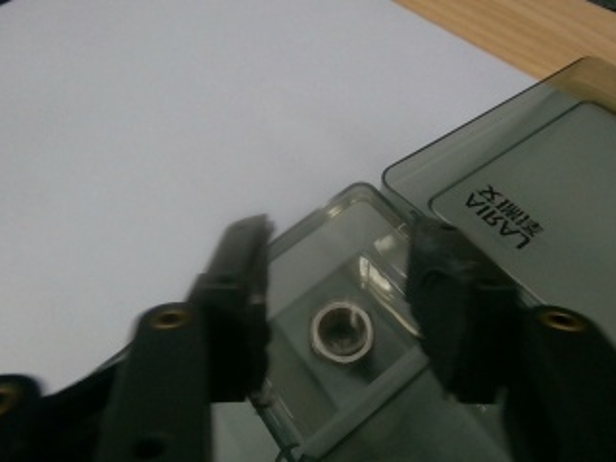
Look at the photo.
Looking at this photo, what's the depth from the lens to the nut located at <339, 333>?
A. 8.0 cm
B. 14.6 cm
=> B. 14.6 cm
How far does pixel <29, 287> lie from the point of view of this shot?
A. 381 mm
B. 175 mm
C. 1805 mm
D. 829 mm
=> B. 175 mm
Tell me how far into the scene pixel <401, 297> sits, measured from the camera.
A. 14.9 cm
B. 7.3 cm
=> A. 14.9 cm
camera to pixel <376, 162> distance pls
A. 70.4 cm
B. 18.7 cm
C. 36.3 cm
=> B. 18.7 cm
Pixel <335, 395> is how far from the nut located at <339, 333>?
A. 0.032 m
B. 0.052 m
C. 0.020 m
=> C. 0.020 m
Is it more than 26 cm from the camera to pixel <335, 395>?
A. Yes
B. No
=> B. No
